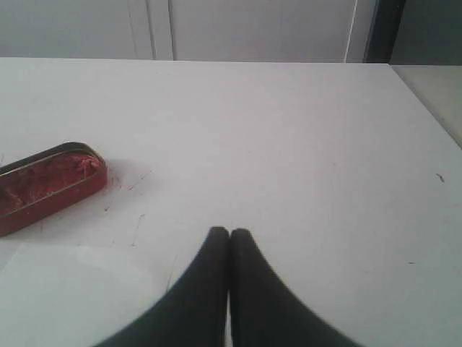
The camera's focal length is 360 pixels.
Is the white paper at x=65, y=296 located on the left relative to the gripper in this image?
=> Yes.
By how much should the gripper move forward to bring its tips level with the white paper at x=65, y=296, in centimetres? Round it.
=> 13 centimetres.
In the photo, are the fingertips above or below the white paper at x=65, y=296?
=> Above.
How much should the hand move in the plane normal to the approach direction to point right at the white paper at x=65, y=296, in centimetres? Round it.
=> Left 13 centimetres and down 13 centimetres.
